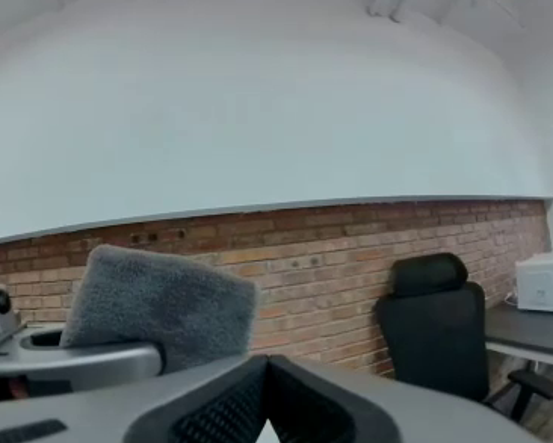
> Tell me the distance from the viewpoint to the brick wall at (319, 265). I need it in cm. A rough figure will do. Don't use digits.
Ninety-four centimetres
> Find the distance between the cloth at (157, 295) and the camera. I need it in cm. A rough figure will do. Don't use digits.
Twelve centimetres
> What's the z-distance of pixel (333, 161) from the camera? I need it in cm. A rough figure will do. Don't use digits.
Ninety-one centimetres
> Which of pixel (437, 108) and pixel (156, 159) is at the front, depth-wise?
Pixel (156, 159)
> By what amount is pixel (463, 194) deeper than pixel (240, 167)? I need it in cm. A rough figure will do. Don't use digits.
Nineteen centimetres
